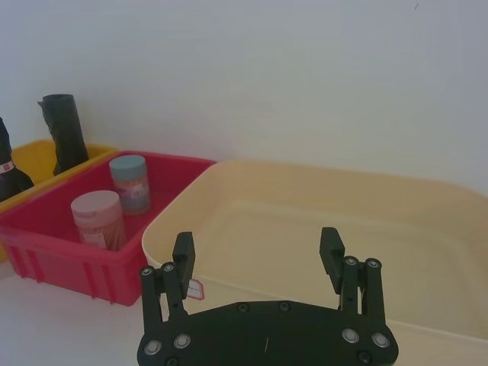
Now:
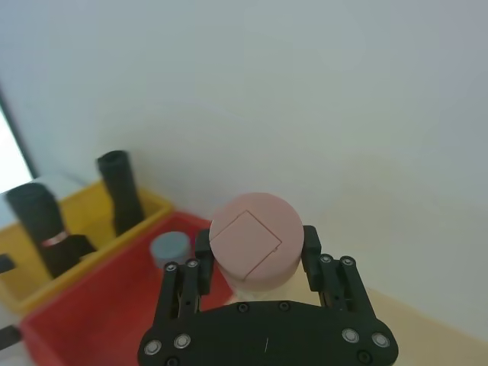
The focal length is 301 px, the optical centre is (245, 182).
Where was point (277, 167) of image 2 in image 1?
[217, 73]
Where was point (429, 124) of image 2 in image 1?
[316, 11]
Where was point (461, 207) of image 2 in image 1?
[343, 69]
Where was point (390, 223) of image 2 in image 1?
[303, 98]
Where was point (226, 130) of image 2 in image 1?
[170, 52]
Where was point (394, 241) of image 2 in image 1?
[307, 112]
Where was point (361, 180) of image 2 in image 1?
[280, 67]
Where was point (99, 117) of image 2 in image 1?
[29, 72]
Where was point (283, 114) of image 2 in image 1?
[218, 26]
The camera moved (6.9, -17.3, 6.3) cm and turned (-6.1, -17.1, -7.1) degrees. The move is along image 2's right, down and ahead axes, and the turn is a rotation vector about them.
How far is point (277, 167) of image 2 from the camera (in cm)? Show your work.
Match in image 1: (217, 73)
Lens distortion: small
Without the rotation = (217, 73) rotated by (6.1, 17.1, 7.1) degrees = (325, 35)
Disparity in y = 35 − 167 = -132 px
Pixels from centre = 35 − 182 = -147 px
Depth = (focal length × move down − pixels from centre × move ahead) / disparity = (301 × (-17.3) − (-147) × 6.3) / (-132) = (-5207.3 − (-926.1)) / (-132) = -4281.2 / (-132) = 32.4 cm
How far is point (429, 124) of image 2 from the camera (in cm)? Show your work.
Match in image 1: (316, 11)
Lens distortion: small
Without the rotation = (316, 11) rotated by (6.1, 17.1, 7.1) degrees = (461, -45)
Disparity in y = -45 − 124 = -169 px
Pixels from centre = -45 − 182 = -227 px
Depth = (focal length × move down − pixels from centre × move ahead) / disparity = (301 × (-17.3) − (-227) × 6.3) / (-169) = (-5207.3 − (-1430.1)) / (-169) = -3777.2 / (-169) = 22.4 cm
